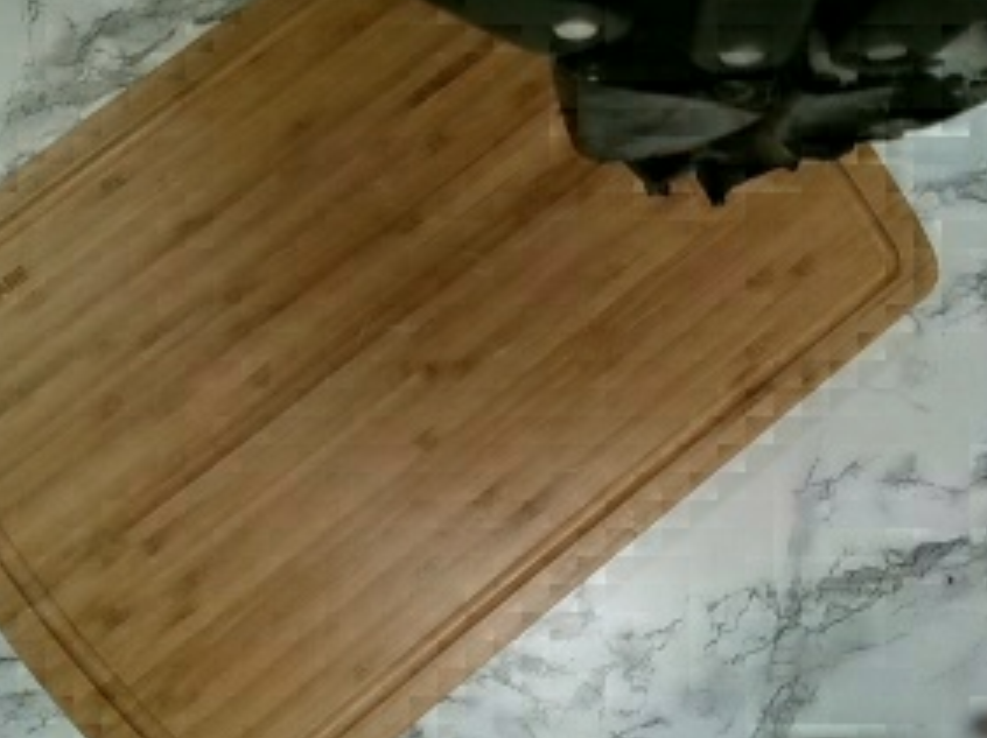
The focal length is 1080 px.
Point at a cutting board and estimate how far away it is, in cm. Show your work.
Position in the image: (351, 424)
Edges: (166, 67), (587, 576)
Size in the image = sqrt((587 - 166)^2 + (576 - 67)^2) = 661 px
True size: about 29.2 cm
Distance = focal length * true size / size in the image = 1080 * 29.2 / 661 = 47.7 cm
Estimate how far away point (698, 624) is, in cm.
46.0
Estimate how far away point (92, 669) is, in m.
0.441
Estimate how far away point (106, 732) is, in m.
0.437
